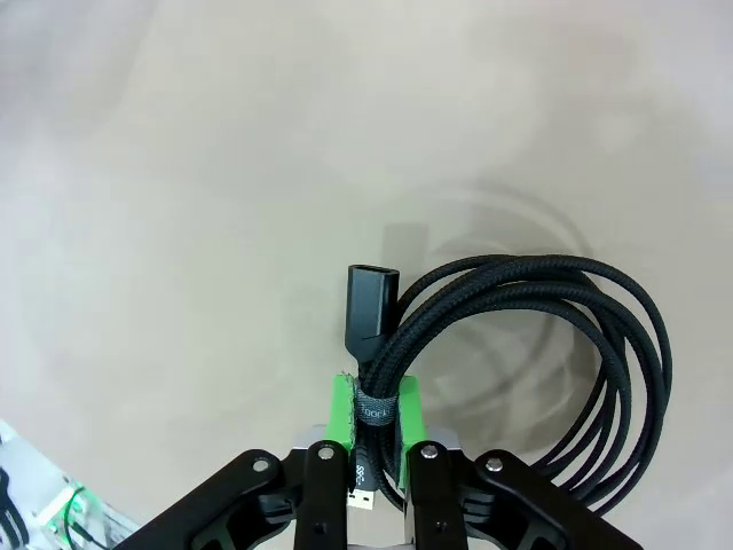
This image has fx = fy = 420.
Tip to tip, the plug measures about 3.4cm.
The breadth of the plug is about 1.6cm.
